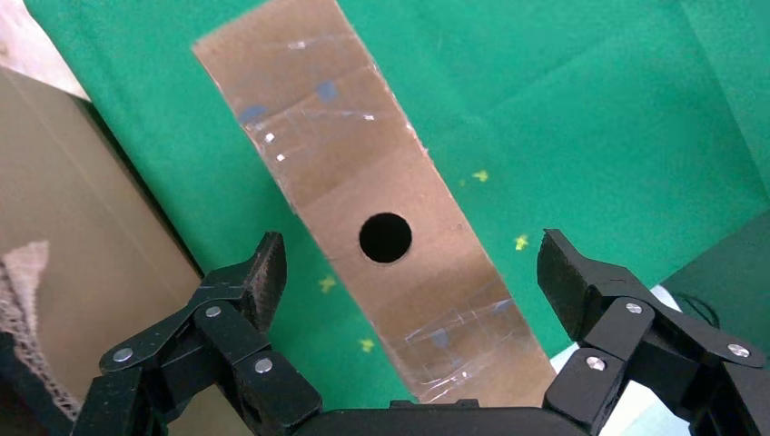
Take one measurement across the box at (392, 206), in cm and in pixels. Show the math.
True span ≈ 5.0 cm
Edge pixels: (322, 251), (440, 177)
Span in the image = √((440 - 322)² + (251 - 177)²) = 139 px
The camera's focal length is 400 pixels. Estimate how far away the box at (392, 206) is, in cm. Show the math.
Depth = focal length × true span / span in the image = 400 × 5.0 / 139 = 14.4 cm
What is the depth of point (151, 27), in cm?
35.1
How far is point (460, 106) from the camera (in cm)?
39.6
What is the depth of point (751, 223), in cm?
49.0
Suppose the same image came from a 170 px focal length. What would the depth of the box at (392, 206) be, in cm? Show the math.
Depth = focal length × true span / span in the image = 170 × 5.0 / 139 = 6.1 cm
